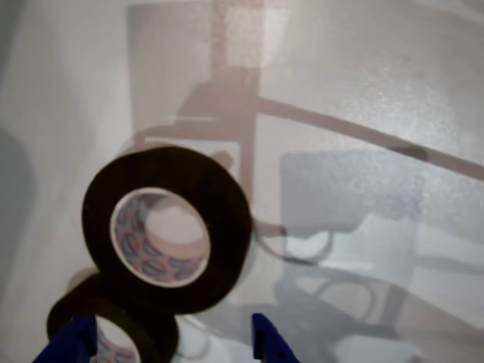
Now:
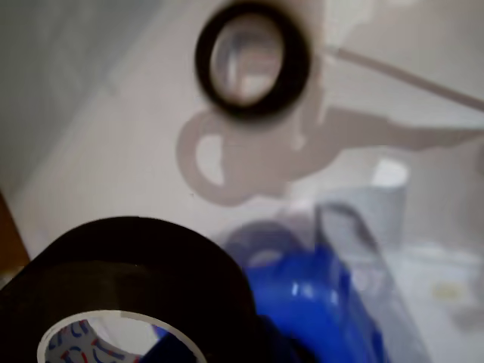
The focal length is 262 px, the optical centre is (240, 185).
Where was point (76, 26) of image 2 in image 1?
out of view
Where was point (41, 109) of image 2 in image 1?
out of view
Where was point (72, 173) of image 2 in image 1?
out of view
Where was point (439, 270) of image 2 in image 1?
out of view
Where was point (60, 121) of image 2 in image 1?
out of view
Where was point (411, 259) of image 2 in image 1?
out of view
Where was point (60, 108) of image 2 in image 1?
out of view
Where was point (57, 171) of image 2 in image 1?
out of view
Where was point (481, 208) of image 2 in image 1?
out of view
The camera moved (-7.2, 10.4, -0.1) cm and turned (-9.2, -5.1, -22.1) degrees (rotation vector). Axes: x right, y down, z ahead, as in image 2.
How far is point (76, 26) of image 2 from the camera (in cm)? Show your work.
Match in image 1: out of view, so can't triangulate
Depth ≈ 22.5 cm
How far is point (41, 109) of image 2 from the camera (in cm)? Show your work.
Match in image 1: out of view, so can't triangulate
Depth ≈ 28.1 cm
